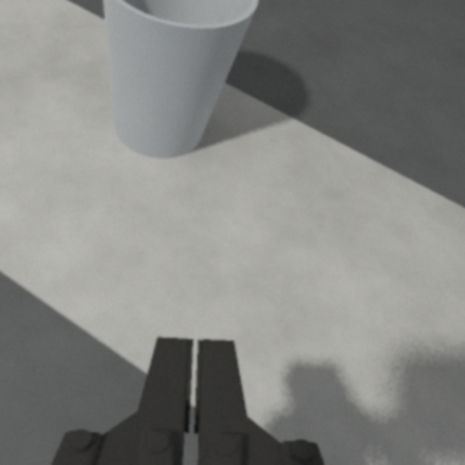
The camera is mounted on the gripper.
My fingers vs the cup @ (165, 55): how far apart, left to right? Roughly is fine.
20 mm to the left
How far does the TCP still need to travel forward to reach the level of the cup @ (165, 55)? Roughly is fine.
around 169 mm
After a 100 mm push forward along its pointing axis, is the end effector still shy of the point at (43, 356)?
no
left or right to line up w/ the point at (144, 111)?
left
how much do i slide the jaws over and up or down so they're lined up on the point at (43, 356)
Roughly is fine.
72 mm to the left / 76 mm down
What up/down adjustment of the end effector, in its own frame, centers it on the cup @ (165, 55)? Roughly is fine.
44 mm up
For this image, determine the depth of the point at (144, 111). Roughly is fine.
around 314 mm
